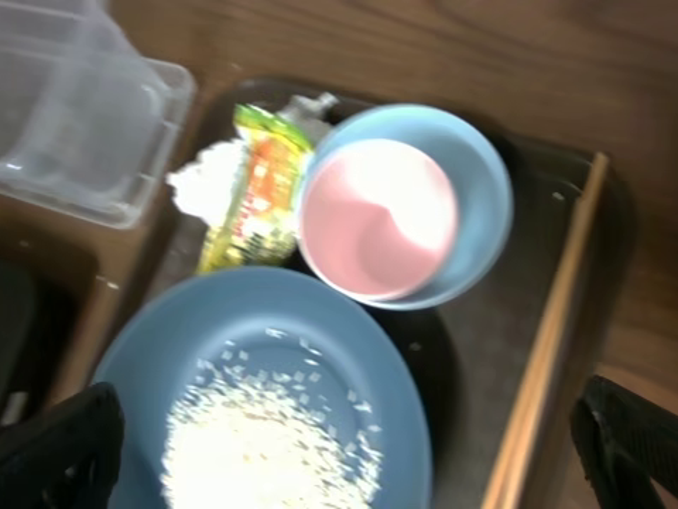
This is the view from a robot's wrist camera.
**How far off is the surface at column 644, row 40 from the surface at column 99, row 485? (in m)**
0.375 meters

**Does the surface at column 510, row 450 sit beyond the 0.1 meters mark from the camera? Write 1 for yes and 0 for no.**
1

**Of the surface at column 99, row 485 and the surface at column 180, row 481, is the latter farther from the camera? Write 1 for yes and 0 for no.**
1

